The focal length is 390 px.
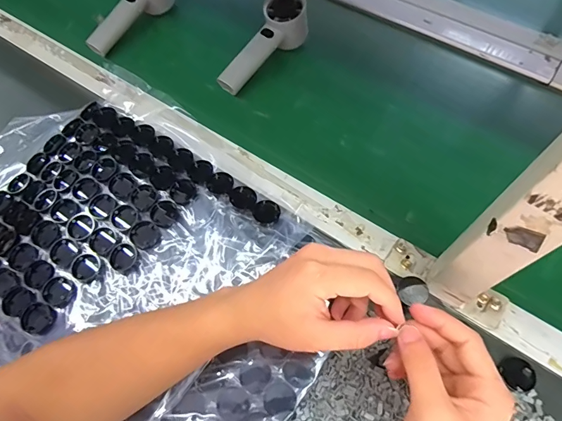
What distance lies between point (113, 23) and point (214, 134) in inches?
9.51

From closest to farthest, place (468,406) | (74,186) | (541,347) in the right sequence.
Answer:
(468,406) → (541,347) → (74,186)

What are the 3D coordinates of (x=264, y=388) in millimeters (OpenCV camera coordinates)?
(-16, 166, 368)

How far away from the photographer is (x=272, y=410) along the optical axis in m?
0.359

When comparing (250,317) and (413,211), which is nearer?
(250,317)

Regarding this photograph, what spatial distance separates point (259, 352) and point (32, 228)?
0.944ft

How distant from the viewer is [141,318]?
0.342 metres

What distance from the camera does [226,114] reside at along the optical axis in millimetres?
521

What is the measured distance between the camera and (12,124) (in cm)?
51.2

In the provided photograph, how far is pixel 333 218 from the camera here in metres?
0.448

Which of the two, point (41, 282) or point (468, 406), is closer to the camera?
point (468, 406)

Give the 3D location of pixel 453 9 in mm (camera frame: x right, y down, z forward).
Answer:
(256, -300, 596)

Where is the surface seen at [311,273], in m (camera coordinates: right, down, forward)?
(0.023, 0.047, 0.298)

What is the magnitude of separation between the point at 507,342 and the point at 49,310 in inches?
17.92

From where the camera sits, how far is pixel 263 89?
0.532 m

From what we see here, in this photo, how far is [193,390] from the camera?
365mm

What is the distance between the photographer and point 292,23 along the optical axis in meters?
0.527

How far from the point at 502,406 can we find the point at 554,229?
0.132 m

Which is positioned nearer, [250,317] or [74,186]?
[250,317]

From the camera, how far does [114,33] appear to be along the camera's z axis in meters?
0.570

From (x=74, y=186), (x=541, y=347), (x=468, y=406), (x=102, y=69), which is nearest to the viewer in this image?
(x=468, y=406)

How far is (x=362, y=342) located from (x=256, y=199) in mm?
194

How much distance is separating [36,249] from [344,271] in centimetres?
33.7
